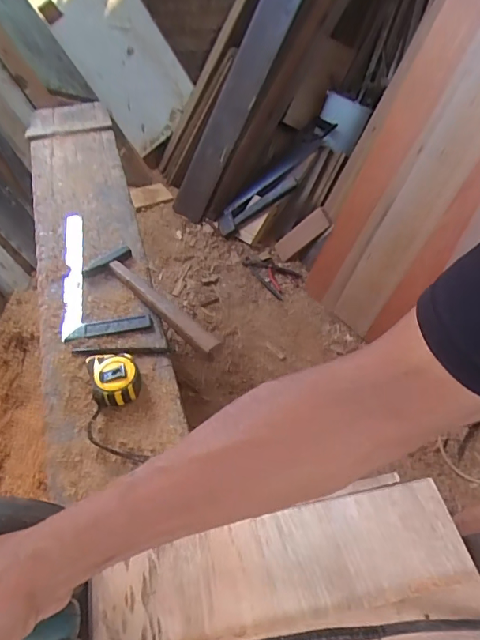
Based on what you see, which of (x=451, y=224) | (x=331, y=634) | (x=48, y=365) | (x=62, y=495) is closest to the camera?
(x=331, y=634)

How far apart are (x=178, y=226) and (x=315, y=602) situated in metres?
1.355

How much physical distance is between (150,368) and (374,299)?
992mm

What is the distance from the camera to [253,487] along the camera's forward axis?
29.9 cm

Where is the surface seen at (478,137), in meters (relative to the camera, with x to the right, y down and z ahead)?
(0.623, -0.476, 1.206)

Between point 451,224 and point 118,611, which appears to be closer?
point 118,611

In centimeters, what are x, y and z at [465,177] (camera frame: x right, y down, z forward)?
(58.9, -37.3, 120.5)

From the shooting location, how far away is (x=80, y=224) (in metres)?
0.823

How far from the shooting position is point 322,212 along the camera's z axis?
1534 mm

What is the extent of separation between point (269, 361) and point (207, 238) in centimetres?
51.7

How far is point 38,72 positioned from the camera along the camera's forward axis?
1.334m

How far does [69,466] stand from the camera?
55.0 centimetres

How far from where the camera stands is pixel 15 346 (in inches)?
47.35

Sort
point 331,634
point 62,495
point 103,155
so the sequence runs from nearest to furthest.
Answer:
point 331,634, point 62,495, point 103,155

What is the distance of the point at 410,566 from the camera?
1.470 feet

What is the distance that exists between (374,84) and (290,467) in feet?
5.383

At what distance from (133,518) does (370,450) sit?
6.17 inches

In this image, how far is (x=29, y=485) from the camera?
905mm

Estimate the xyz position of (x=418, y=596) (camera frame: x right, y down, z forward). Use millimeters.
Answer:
(165, 256, 427)

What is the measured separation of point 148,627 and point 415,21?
2.808 metres

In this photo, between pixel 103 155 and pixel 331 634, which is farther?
pixel 103 155

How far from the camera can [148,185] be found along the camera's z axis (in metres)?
1.668

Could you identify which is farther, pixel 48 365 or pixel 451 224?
pixel 451 224
